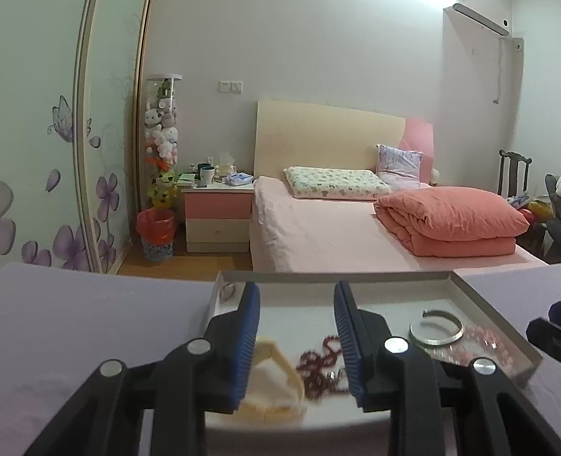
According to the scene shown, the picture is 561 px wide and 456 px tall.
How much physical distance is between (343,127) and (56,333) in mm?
2154

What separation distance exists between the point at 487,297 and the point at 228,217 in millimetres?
1671

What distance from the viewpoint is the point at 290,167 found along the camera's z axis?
204.6cm

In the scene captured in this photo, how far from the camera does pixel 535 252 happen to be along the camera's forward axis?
186.6cm

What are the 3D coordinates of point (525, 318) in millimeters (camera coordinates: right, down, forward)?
(356, 138, 311)

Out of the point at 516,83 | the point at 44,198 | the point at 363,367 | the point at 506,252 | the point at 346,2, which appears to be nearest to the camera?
the point at 363,367

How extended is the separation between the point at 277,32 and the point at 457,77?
1.653m

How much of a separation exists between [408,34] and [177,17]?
1.835 meters

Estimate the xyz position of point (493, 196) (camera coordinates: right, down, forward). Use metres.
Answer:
(1.099, -0.155, 1.250)

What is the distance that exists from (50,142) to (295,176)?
1.428 metres

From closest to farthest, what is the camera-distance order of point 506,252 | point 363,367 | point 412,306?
point 363,367 → point 412,306 → point 506,252

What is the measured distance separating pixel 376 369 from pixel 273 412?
14.9 cm

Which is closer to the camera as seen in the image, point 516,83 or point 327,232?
point 327,232

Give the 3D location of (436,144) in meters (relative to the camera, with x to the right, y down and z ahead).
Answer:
(1.378, -0.734, 2.305)

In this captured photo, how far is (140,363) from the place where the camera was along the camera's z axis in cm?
23.7

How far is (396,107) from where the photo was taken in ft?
7.023

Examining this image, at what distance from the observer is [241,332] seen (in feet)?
0.301

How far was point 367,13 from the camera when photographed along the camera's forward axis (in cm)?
182.1

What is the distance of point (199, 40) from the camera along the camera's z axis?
1.764 metres

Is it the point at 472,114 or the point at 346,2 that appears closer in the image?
the point at 346,2

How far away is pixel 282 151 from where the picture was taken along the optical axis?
208.3cm

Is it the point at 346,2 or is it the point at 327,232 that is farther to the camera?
the point at 346,2

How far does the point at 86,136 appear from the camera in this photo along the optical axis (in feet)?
3.826
